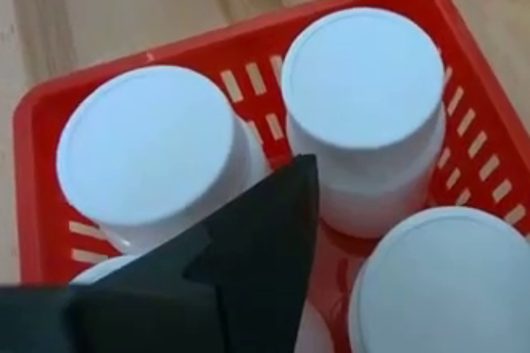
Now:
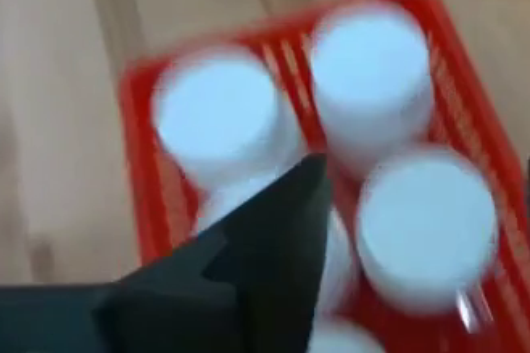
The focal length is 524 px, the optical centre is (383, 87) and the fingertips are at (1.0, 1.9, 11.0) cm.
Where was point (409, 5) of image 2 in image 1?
[410, 6]
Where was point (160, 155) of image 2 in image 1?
[60, 206]
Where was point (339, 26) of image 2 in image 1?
[319, 32]
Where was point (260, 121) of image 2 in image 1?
[216, 167]
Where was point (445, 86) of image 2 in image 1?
[455, 105]
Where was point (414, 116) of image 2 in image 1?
[420, 152]
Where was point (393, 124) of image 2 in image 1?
[394, 167]
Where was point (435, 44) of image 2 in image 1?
[443, 54]
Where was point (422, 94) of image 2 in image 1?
[429, 121]
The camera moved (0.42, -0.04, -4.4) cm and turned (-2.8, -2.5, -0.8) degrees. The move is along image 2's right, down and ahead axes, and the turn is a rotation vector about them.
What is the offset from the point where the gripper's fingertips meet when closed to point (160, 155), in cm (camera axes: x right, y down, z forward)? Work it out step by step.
In image 1: (60, 206)
Lens distortion: small
Without the rotation = (60, 206) rotated by (2.8, 2.5, 0.8) degrees = (92, 173)
Disparity in x = 92 − 160 = -68 px
Pixels from centre = 92 − 383 = -291 px
Depth = (focal length × move right − pixels from centre × move ahead) ÷ disparity = (524 × 0.42 − (-291) × (-4.4)) ÷ (-68) = (220.08 − 1280.4) ÷ (-68) = -1060.32 ÷ (-68) = 15.6 cm
Right of the camera = (x − centre x) × depth ÷ focal length = (160 − 383) × 15.6 ÷ 524 = -6.6 cm
Down from the camera = (y − centre y) × depth ÷ focal length = (155 − 87) × 15.6 ÷ 524 = 2.0 cm
From the fingertips = (right, down, depth) − fingertips = (-6.6, 2.0, 15.6) − (1.0, 1.9, 11.0) = (-7.6, 0.1, 4.6) cm
Between the fingers? no
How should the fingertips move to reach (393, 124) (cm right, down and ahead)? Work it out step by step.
In image 1: (394, 167)
Lens distortion: small
Without the rotation = (394, 167) rotated by (2.8, 2.5, 0.8) degrees = (416, 141)
Disparity in x = 416 − 393 = 23 px
Pixels from centre = 416 − 383 = 33 px
Depth = (focal length × move right − pixels from centre × move ahead) ÷ disparity = (524 × 0.42 − 33 × (-4.4)) ÷ 23 = (220.08 − (-145.2)) ÷ 23 = 365.28 ÷ 23 = 15.9 cm
Right of the camera = (x − centre x) × depth ÷ focal length = (393 − 383) × 15.9 ÷ 524 = 0.3 cm
Down from the camera = (y − centre y) × depth ÷ focal length = (124 − 87) × 15.9 ÷ 524 = 1.1 cm
From the fingertips = (right, down, depth) − fingertips = (0.3, 1.1, 15.9) − (1.0, 1.9, 11.0) = (-0.7, -0.8, 4.9) cm
Between the fingers? no
